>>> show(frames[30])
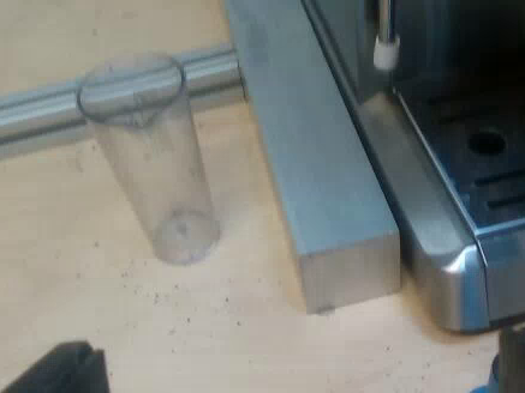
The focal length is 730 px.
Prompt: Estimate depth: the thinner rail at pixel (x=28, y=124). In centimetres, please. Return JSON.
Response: {"estimate_cm": 49.4}

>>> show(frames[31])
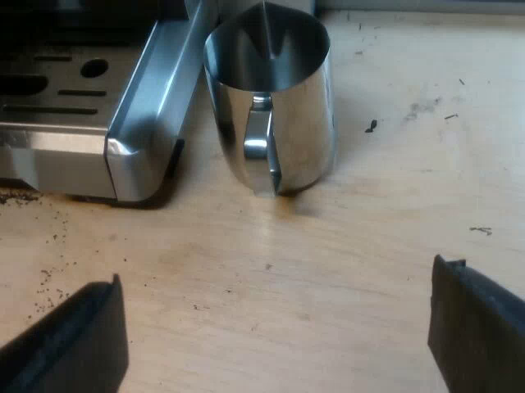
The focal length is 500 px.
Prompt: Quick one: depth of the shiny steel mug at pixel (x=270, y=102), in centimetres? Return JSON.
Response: {"estimate_cm": 26.3}

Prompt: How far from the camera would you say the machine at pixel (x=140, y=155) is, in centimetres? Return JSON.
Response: {"estimate_cm": 30.4}

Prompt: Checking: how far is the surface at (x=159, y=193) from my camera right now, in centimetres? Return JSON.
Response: {"estimate_cm": 34.6}

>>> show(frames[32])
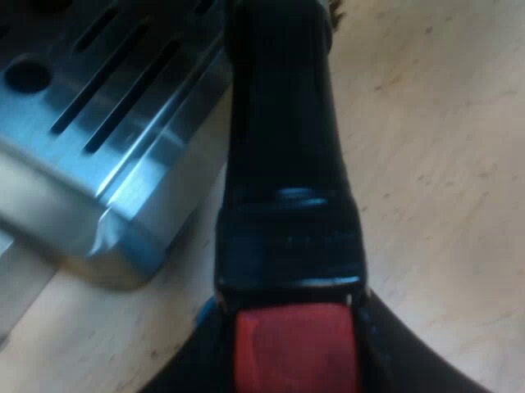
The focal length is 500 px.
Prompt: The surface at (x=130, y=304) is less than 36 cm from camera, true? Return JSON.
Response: {"estimate": true}

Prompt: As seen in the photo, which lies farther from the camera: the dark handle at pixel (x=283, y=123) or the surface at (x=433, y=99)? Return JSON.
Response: {"estimate": "surface at (x=433, y=99)"}

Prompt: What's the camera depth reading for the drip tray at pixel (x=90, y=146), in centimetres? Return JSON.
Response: {"estimate_cm": 19.3}

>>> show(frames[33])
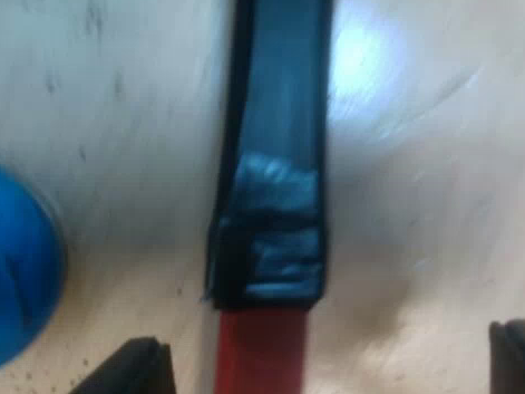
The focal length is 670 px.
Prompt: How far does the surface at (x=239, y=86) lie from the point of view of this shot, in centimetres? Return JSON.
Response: {"estimate_cm": 13.8}

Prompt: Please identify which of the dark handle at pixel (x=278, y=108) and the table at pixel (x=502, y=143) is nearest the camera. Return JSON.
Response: {"estimate": "dark handle"}

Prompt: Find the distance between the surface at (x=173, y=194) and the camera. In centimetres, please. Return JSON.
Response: {"estimate_cm": 16.6}

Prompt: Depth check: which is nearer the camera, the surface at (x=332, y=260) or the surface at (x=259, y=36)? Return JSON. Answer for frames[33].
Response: {"estimate": "surface at (x=259, y=36)"}

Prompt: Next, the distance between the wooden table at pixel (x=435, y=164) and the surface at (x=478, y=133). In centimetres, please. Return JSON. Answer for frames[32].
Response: {"estimate_cm": 3.2}

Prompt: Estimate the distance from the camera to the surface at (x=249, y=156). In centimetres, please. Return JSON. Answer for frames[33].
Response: {"estimate_cm": 13.7}

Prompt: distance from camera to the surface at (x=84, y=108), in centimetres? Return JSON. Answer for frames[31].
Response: {"estimate_cm": 31.7}

